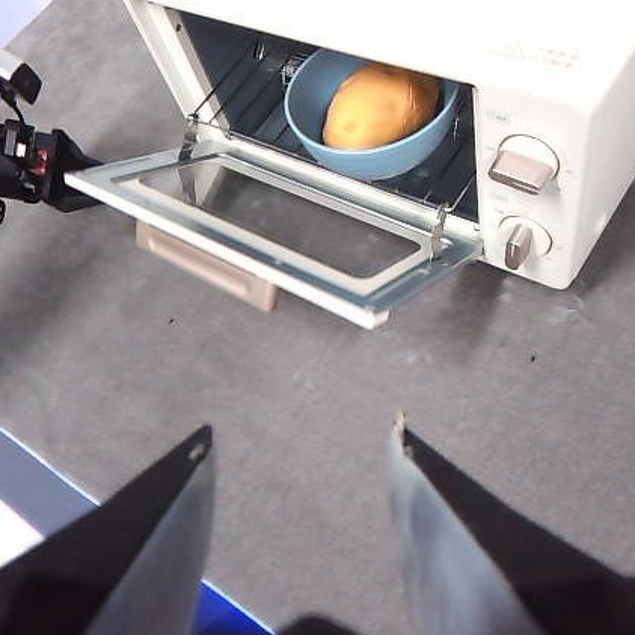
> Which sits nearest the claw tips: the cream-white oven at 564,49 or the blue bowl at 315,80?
The cream-white oven
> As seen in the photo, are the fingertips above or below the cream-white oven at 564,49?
Below
